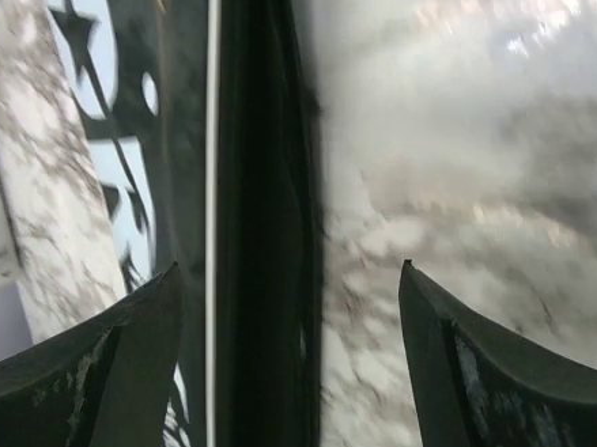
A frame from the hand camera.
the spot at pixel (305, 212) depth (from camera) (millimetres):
222
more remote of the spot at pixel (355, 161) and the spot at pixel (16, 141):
spot at pixel (16, 141)
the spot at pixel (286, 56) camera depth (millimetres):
198
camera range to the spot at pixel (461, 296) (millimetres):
190
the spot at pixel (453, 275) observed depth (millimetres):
190
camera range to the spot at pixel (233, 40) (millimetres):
185
